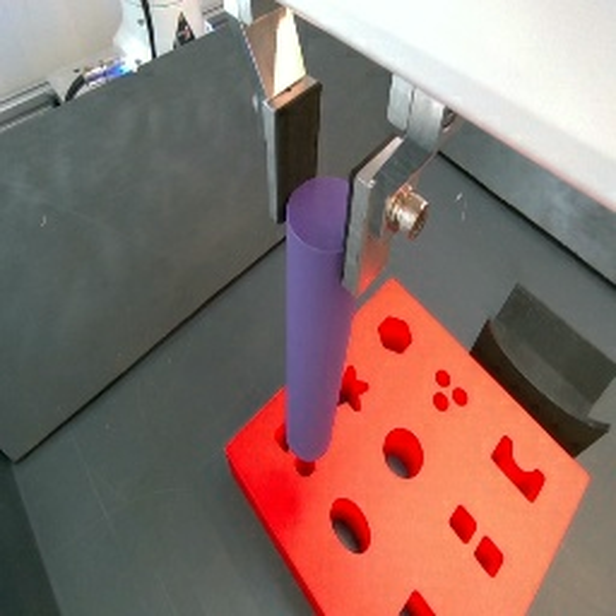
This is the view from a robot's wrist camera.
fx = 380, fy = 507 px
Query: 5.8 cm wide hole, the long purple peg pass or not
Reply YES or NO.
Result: YES
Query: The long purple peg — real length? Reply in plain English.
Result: Maybe 15.9 cm.
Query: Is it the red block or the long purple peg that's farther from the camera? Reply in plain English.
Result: The red block.
